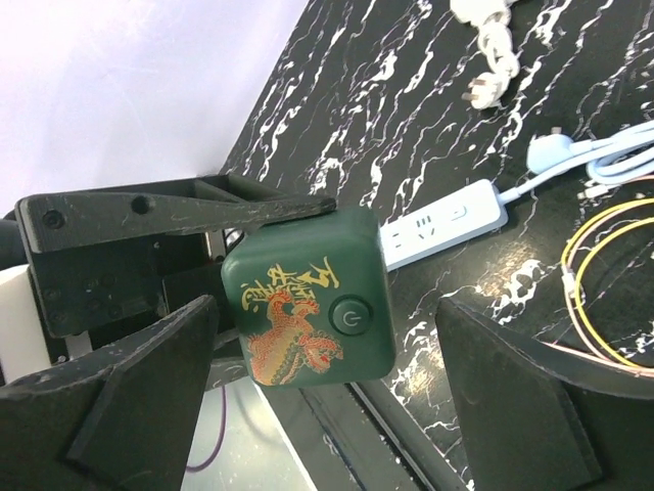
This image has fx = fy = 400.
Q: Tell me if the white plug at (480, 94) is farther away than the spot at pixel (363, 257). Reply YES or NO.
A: YES
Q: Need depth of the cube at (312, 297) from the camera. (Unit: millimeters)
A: It's about 138 millimeters away.
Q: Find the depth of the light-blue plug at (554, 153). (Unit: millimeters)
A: About 336 millimeters.
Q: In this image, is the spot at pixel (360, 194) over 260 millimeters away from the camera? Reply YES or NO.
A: YES
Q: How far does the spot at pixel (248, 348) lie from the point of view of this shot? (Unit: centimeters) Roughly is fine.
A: I'd estimate 15 centimeters.
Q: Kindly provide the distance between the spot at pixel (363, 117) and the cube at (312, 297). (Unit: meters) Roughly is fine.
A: They're about 0.43 meters apart.
